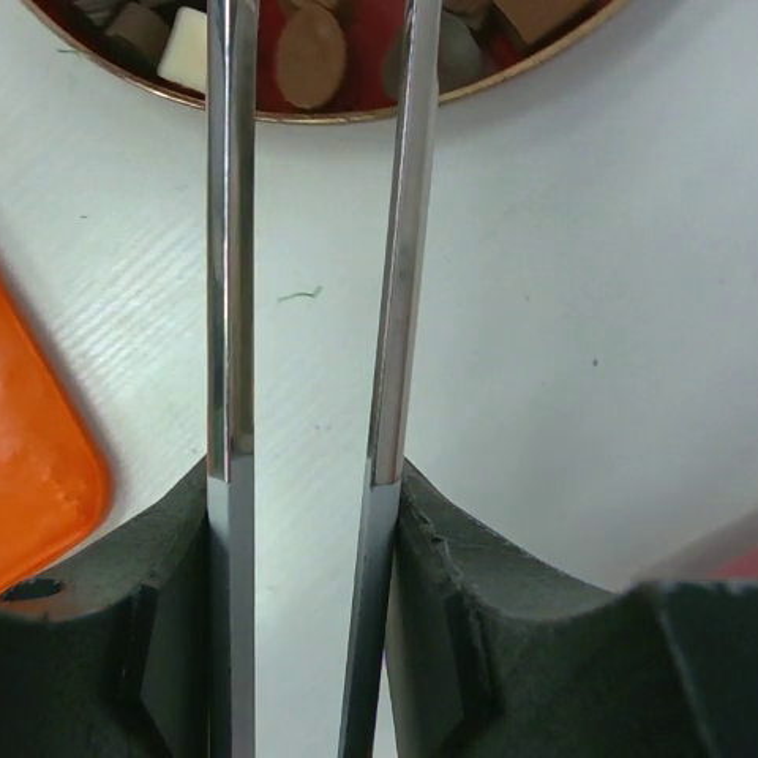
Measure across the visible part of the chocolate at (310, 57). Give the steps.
Actual size ≈ 2.5 cm
Edges: (275, 57), (346, 57)
Size in the image = 346 − 275 = 71 px
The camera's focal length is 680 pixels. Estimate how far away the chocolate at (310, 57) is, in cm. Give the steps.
Depth = focal length × actual size / size in the image = 680 × 2.5 / 71 = 23.9 cm
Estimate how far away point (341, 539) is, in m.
0.255
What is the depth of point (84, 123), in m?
0.269
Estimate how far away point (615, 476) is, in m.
0.245
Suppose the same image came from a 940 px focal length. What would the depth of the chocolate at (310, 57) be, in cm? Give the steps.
Depth = focal length × actual size / size in the image = 940 × 2.5 / 71 = 33.1 cm
